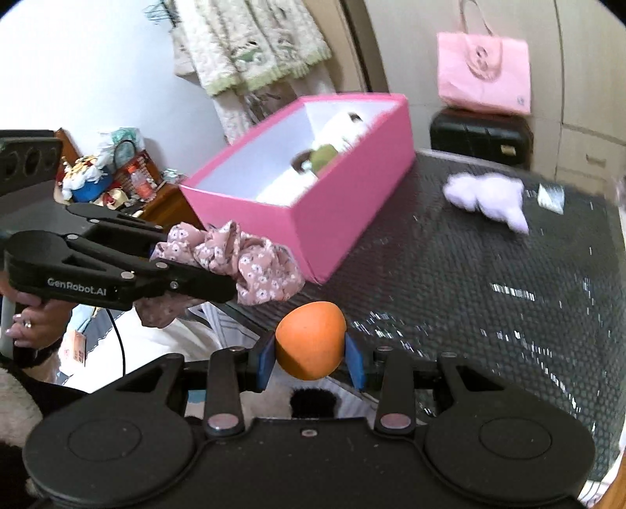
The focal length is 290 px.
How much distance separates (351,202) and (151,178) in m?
1.150

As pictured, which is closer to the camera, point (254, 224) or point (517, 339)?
point (517, 339)

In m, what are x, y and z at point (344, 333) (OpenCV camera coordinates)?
(0.017, 0.030, 0.139)

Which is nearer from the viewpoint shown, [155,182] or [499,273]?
[499,273]

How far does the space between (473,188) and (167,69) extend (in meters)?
1.596

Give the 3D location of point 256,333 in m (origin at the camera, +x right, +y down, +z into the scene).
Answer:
(-0.054, 0.063, 0.295)

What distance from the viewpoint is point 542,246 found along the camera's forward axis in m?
0.250

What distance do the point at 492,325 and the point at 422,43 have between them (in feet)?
3.383

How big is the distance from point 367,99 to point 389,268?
27.9 cm

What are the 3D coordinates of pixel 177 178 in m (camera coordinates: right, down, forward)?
(-0.567, -0.404, 1.123)

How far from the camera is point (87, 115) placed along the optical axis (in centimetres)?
93.7

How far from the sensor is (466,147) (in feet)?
2.537

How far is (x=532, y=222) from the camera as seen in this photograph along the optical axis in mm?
274

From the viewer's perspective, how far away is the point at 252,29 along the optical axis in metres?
0.772

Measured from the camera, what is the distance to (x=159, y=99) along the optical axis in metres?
1.182

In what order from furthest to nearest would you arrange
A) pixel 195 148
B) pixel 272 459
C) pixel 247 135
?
pixel 195 148, pixel 247 135, pixel 272 459

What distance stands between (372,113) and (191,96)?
1.382 meters

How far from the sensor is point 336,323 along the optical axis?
140 millimetres

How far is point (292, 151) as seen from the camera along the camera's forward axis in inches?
19.18

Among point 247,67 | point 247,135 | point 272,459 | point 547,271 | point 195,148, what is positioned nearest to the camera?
point 272,459

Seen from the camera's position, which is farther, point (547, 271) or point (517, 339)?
point (547, 271)

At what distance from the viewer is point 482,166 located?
370 mm

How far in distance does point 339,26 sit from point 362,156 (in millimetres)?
1106
